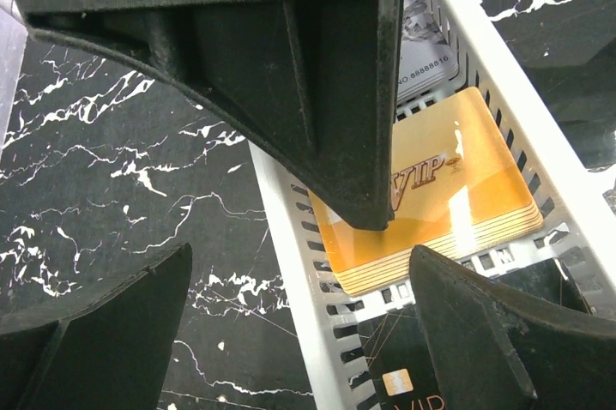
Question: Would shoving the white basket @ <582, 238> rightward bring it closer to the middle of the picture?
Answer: no

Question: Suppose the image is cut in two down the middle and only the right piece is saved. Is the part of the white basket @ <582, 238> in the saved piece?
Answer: yes

